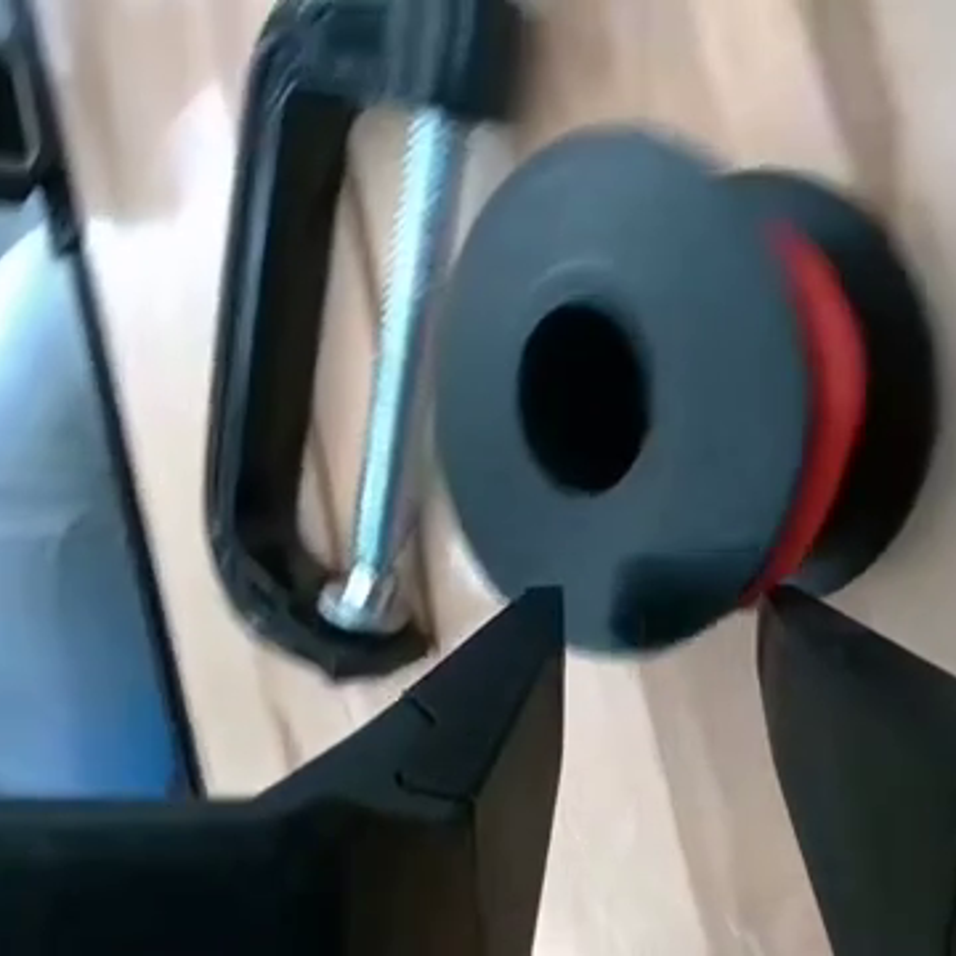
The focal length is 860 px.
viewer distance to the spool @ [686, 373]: 10.4 centimetres
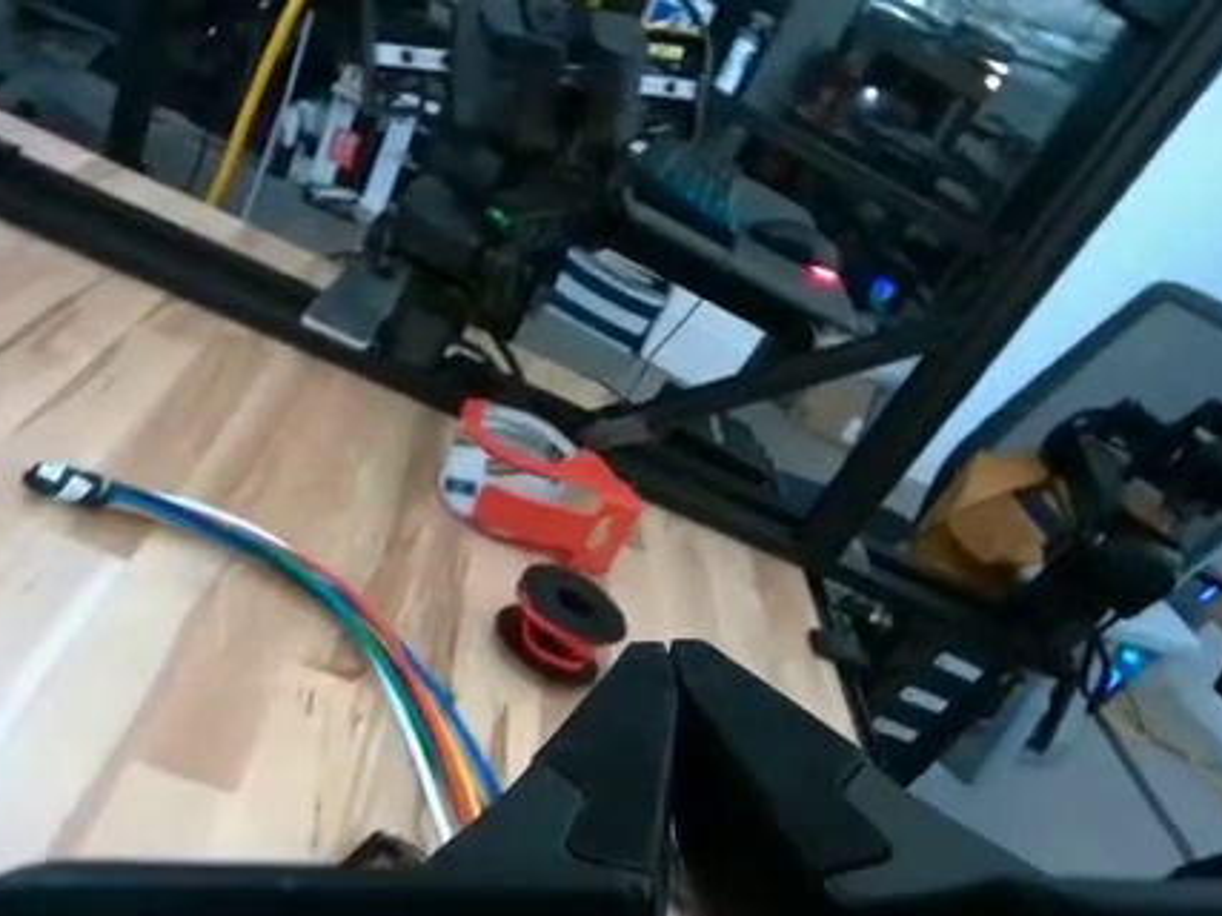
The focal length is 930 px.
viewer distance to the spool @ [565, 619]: 51.0 centimetres
